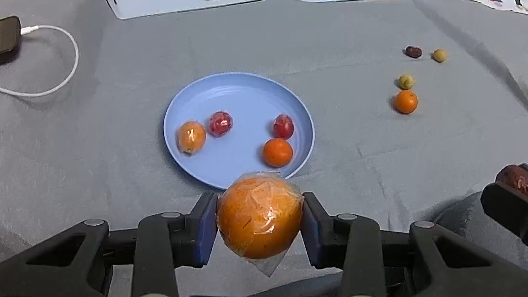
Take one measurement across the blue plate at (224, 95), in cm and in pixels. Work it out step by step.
Physical size ≈ 19.8 cm
Edges: (165, 141), (310, 115)
Size in the image = √((310 − 165)² + (141 − 115)²) = 147 px
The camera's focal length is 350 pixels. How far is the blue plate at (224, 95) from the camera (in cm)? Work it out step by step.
Distance from the camera = focal length × physical size / size in the image = 350 × 19.8 / 147 = 47.1 cm
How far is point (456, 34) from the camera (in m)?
0.69
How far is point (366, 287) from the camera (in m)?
0.07
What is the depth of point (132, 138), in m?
0.43
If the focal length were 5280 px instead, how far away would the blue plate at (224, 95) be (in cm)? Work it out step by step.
Distance from the camera = focal length × physical size / size in the image = 5280 × 19.8 / 147 = 711.2 cm
